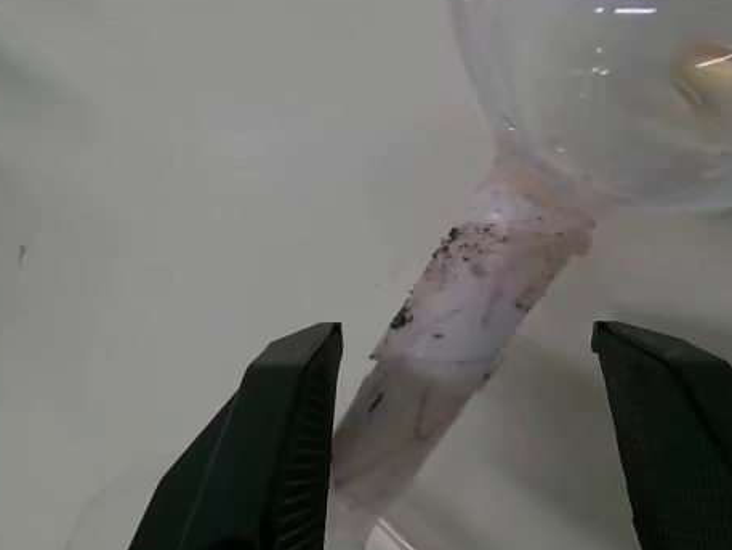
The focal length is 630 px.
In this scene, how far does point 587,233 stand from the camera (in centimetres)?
9.9

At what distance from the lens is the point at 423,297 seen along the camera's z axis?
9.3 centimetres

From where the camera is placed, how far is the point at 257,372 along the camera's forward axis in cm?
7.8

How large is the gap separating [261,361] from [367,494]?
0.035 m

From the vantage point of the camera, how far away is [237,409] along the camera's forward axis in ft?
0.237

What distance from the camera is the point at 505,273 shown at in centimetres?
9.0

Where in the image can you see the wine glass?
(604, 76)

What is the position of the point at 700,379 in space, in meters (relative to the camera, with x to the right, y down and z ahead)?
(0.040, 0.013, 0.073)

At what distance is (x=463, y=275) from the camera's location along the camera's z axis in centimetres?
9.1

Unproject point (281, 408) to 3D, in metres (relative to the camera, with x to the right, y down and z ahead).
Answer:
(-0.009, 0.015, 0.072)

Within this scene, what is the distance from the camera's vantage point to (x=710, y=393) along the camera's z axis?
0.070 m

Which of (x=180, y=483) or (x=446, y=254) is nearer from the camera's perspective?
(x=180, y=483)

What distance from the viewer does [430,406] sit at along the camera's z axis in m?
0.094

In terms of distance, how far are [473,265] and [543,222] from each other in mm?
13

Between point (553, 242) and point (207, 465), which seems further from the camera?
point (553, 242)
